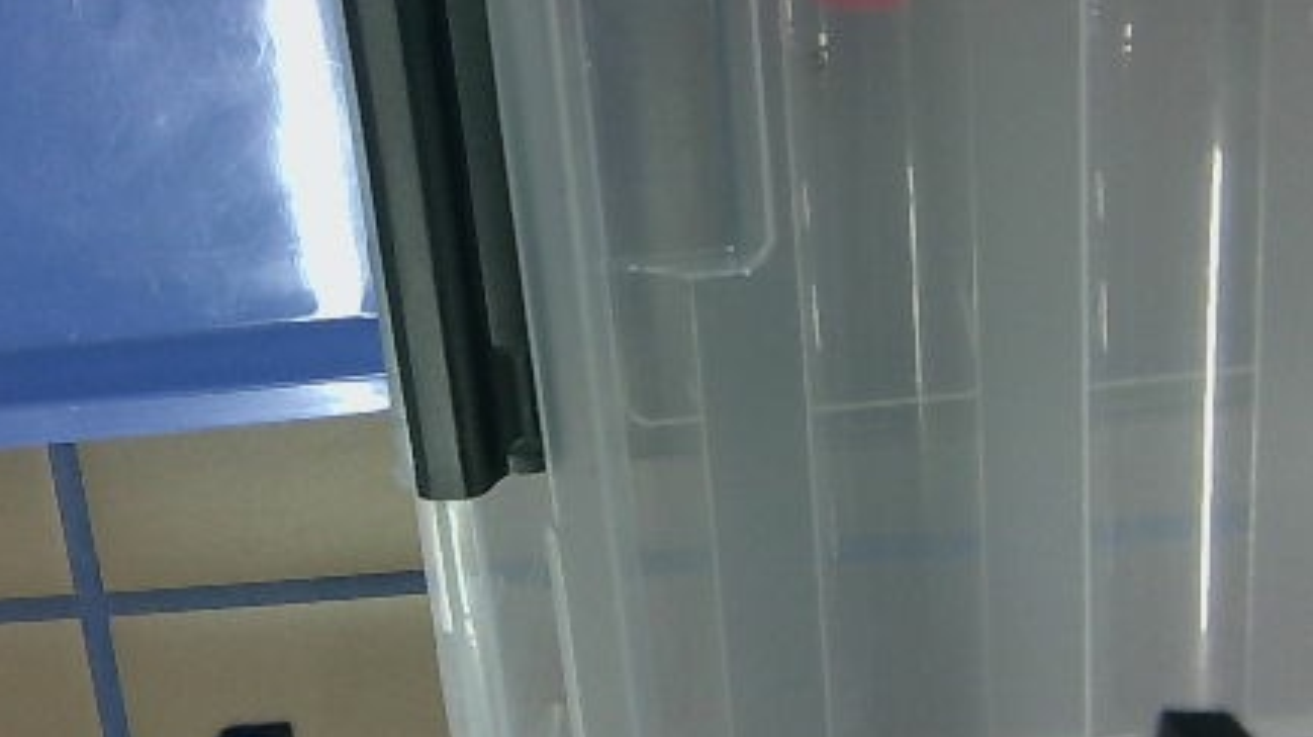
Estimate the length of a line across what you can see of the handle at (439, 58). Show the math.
True size ~ 2.6 cm
Edges: (355, 69), (488, 53)
Apparent size = sqrt((488 - 355)**2 + (69 - 53)**2) = 134 px
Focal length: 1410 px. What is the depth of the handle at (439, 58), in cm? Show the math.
Distance = focal length * true size / apparent size = 1410 * 2.6 / 134 = 27.4 cm
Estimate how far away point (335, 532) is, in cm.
50.1
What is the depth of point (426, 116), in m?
0.279
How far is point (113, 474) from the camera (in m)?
0.493
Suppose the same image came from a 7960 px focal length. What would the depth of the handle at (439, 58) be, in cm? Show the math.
Distance = focal length * true size / apparent size = 7960 * 2.6 / 134 = 154.4 cm
